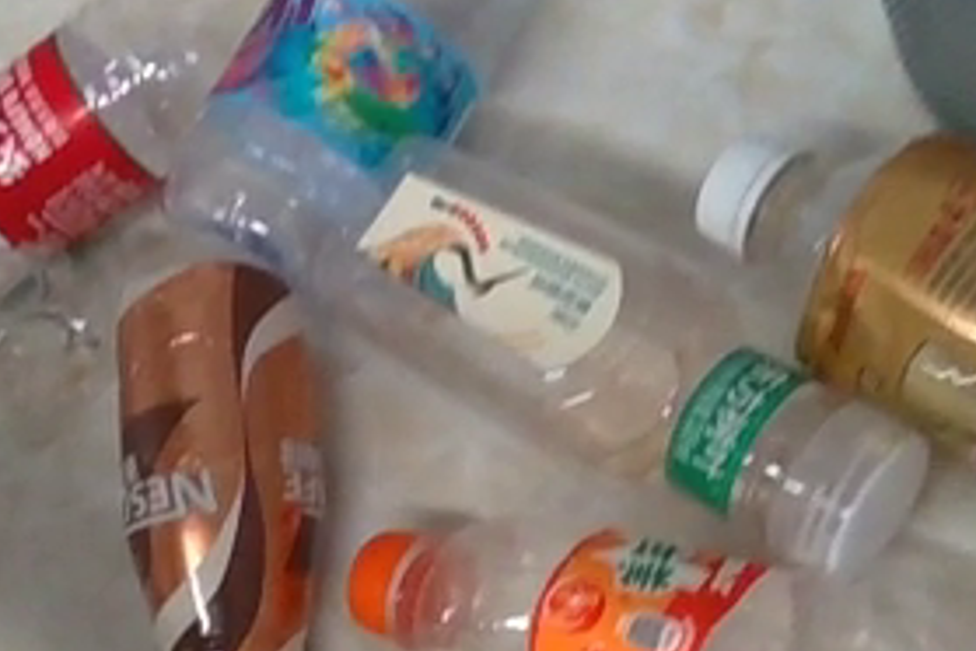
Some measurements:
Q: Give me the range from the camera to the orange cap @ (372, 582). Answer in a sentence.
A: The depth is 14.5 inches.
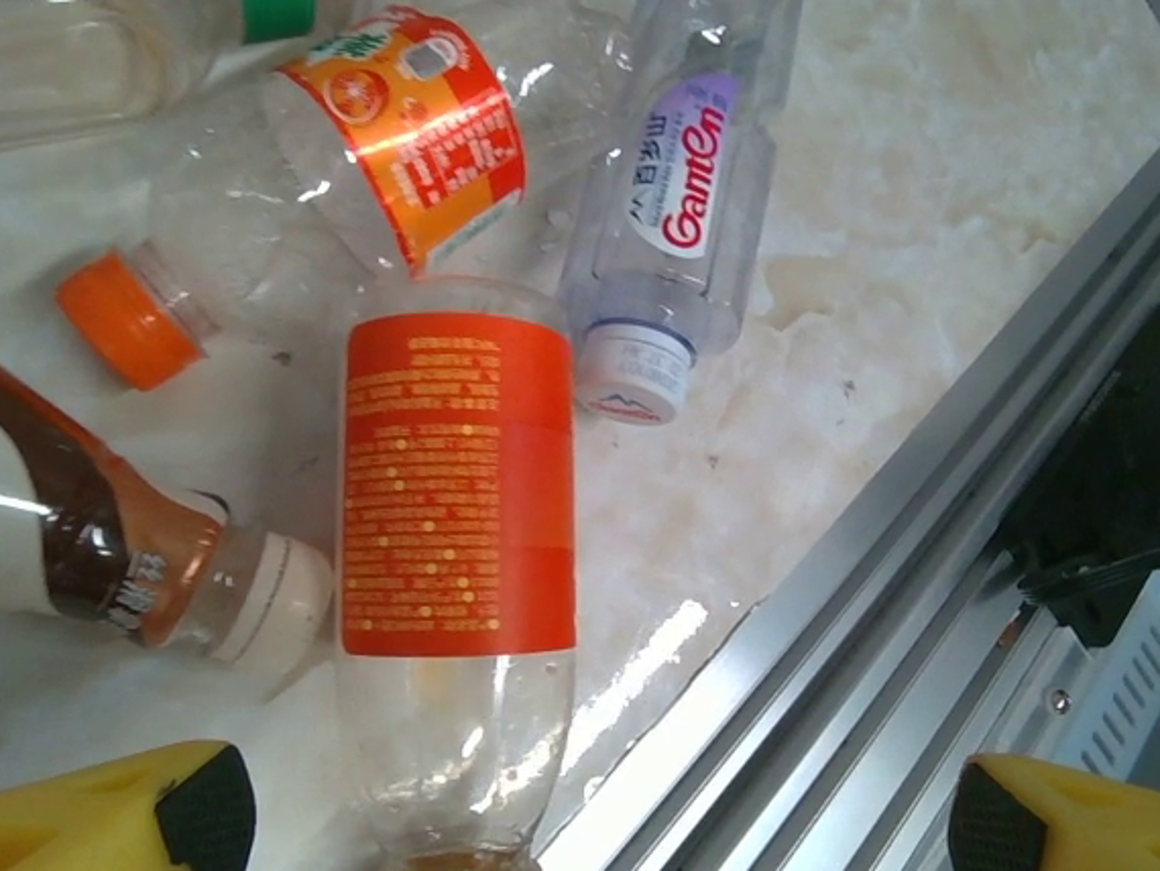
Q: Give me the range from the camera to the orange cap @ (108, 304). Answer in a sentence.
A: The depth is 6.9 inches.
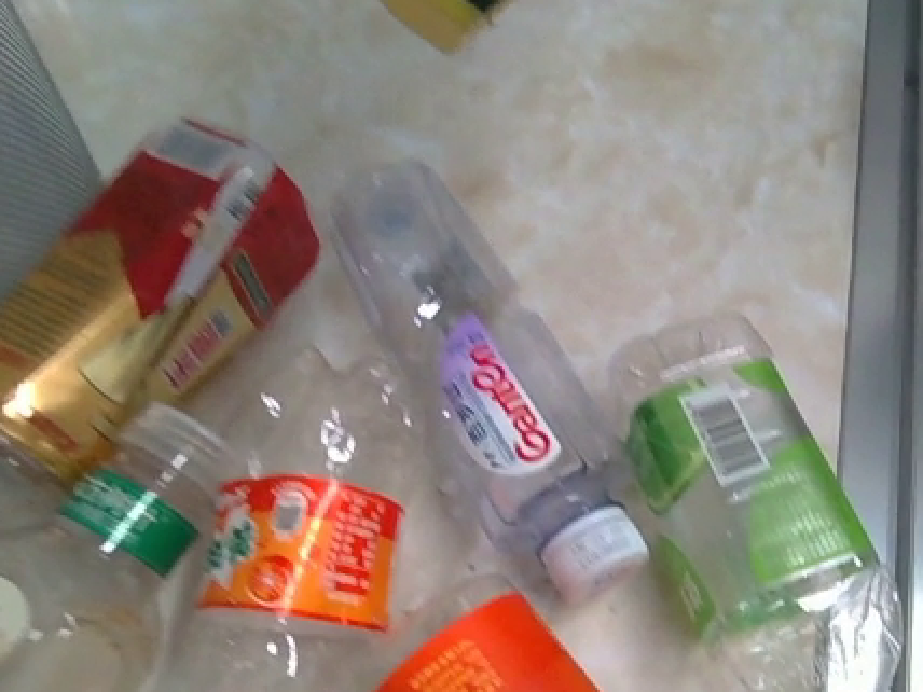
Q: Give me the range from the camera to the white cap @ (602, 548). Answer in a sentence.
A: The depth is 10.5 inches.
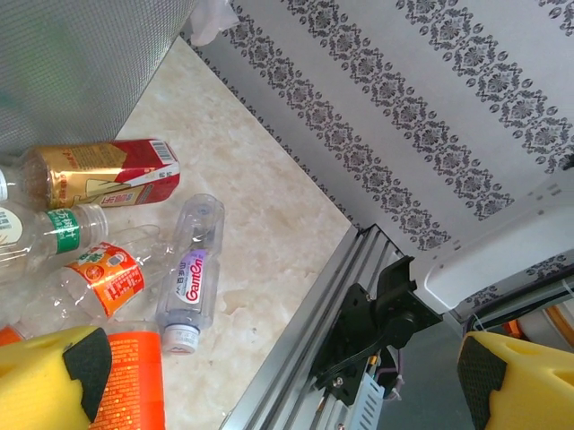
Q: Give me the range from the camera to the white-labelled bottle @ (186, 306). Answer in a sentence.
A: The depth is 12.8 inches.
